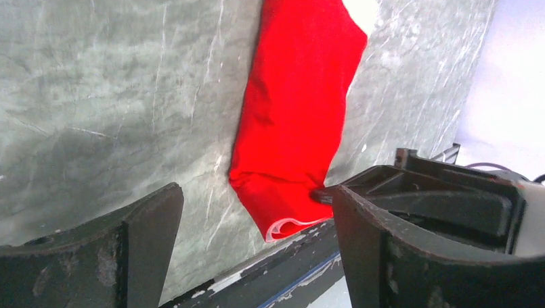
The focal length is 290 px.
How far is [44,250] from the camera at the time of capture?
0.064m

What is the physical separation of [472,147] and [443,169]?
55.8 centimetres

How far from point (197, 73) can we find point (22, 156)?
0.089m

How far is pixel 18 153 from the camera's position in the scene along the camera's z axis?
11.8cm

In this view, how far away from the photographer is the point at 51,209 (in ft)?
0.436

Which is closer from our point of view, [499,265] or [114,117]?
[499,265]

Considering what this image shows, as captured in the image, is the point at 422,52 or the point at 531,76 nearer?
the point at 422,52

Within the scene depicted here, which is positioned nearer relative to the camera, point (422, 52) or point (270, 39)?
point (270, 39)

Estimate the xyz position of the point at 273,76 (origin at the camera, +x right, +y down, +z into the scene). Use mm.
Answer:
(0, -49, 184)

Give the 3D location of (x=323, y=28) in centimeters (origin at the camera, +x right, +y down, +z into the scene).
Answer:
(3.4, -8.3, 19.4)

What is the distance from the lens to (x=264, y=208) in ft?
0.623

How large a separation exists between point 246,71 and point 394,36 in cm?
20.5

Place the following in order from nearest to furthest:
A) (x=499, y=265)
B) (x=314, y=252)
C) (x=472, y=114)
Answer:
(x=499, y=265) < (x=314, y=252) < (x=472, y=114)

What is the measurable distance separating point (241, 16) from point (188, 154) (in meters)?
0.088

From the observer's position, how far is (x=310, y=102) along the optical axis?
8.18 inches

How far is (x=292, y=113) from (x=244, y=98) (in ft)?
0.113

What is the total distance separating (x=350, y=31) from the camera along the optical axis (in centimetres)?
21.4

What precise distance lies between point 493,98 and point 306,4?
0.645m

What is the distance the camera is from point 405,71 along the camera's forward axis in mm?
358

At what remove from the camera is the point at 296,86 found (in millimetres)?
194

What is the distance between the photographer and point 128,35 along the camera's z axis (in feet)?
0.438

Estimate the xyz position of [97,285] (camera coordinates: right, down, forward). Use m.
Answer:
(-0.046, 0.034, 0.075)

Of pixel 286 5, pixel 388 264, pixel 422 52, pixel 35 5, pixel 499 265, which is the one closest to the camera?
pixel 499 265
